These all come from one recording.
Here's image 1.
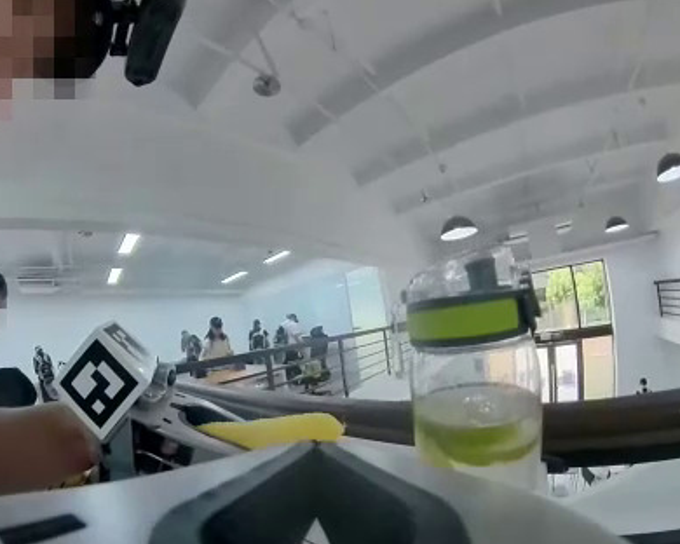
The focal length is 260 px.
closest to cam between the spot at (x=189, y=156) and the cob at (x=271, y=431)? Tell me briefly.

It looks like the cob at (x=271, y=431) is nearer.

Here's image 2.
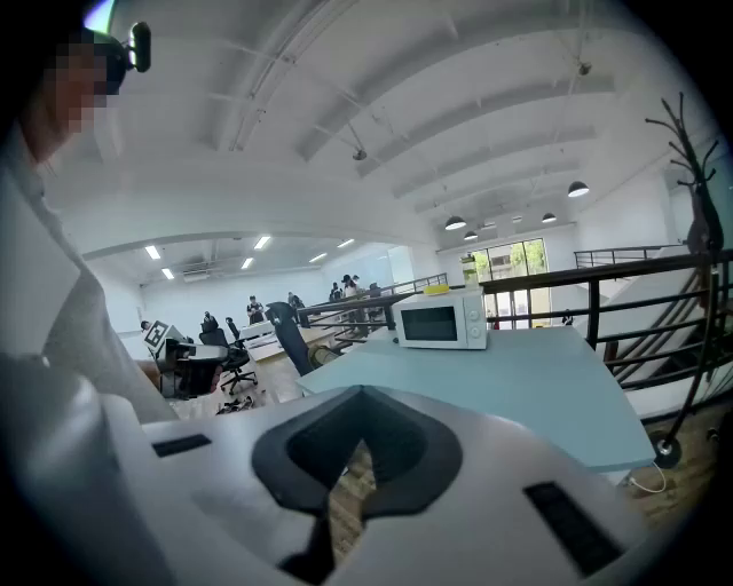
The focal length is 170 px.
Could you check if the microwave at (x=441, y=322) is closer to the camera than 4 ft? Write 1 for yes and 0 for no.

1

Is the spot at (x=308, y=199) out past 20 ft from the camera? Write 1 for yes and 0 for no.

0

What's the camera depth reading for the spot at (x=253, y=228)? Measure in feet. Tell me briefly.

Roughly 6.3 ft from the viewpoint.

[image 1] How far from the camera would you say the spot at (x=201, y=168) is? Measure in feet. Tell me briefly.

Roughly 7.6 ft from the viewpoint.

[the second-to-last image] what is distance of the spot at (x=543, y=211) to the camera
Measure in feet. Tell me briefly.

Somewhere near 15.8 ft.

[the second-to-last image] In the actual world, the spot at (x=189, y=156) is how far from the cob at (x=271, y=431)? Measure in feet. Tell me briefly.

Approximately 9.0 ft.

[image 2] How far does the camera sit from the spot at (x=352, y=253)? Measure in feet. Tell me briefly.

About 19.9 ft.

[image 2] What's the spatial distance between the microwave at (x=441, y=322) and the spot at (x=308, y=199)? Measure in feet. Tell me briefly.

Best guess: 9.3 ft.

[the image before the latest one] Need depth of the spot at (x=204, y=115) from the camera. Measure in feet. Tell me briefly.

Somewhere near 7.8 ft.

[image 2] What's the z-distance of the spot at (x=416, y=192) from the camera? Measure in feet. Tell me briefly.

The depth is 14.5 ft.

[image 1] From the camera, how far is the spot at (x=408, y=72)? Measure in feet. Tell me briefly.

8.1 ft.

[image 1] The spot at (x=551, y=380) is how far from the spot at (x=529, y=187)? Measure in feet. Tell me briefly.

Looks like 14.6 ft.

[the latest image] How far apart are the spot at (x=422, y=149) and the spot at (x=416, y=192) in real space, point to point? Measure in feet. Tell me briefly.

I get 5.2 ft.

